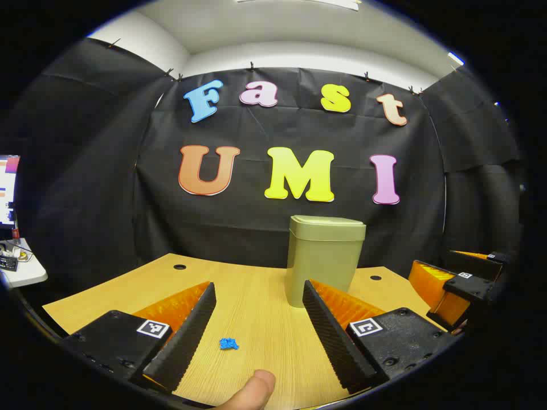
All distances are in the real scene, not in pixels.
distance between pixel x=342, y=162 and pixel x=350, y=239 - 22.9in.
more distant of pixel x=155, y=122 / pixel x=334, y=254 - Pixel x=155, y=122.
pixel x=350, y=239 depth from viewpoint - 15.6in.
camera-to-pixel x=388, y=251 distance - 29.5in.
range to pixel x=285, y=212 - 31.7in.
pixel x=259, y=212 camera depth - 31.3in.
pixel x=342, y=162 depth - 33.3in.
